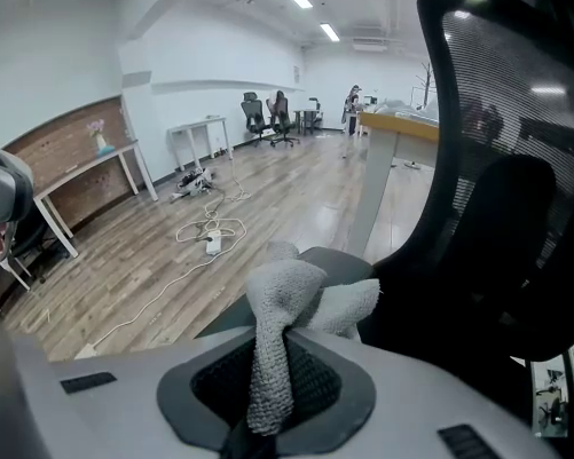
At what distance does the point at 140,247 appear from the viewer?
109.0 cm

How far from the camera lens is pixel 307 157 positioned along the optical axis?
9.108ft

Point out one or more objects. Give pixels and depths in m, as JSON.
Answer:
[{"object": "armrest", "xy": [345, 259], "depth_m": 0.161}]

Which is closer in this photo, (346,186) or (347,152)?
(346,186)

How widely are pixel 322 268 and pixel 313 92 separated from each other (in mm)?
6245

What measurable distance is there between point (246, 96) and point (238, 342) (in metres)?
4.222

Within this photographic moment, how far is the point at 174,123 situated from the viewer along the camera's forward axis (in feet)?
7.267

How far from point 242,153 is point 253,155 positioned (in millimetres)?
323

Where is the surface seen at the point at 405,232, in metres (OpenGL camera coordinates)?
(0.881, -0.015, -1.171)

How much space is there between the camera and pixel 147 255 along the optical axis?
102.4 cm

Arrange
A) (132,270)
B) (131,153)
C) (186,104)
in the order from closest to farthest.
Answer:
(132,270) → (131,153) → (186,104)

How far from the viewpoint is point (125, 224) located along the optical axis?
1.367 metres

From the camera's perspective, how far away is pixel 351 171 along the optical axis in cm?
222.2

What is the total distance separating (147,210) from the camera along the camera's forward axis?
1.581m

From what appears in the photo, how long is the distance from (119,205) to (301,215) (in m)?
2.443

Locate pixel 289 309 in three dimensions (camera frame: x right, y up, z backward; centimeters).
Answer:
(0.2, -4.9, -9.8)

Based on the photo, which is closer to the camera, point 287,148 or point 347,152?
point 347,152

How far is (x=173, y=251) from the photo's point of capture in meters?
1.065
